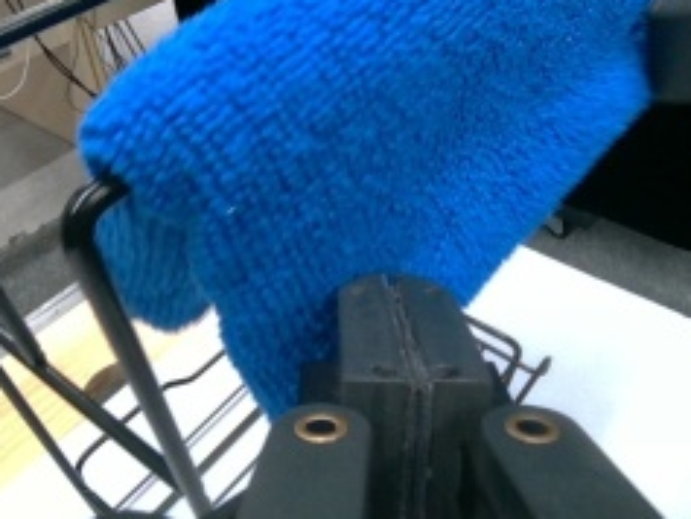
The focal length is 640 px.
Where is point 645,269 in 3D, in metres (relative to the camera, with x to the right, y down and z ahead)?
(0.626, 0.023, 1.339)

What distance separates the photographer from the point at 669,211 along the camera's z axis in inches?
45.56

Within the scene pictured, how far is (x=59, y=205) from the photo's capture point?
148.4cm

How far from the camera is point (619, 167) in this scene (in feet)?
3.838

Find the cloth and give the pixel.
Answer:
(392, 118)

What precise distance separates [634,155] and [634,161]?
0.012 meters

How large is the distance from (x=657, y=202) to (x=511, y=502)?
4.055 ft

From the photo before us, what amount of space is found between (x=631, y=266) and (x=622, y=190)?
0.224 metres

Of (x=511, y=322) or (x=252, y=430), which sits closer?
(x=252, y=430)

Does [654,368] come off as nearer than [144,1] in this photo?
Yes

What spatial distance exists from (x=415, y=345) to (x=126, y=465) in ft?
0.966

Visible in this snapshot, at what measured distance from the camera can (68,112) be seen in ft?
5.110

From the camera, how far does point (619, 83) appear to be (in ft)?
0.527

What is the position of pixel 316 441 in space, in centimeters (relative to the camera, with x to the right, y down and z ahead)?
(-0.3, 1.9, 6.6)

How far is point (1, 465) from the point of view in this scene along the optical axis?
13.96 inches

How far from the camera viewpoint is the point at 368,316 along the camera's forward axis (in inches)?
3.79

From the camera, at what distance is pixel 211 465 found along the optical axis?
336 millimetres

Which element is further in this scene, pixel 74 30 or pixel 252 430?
pixel 74 30
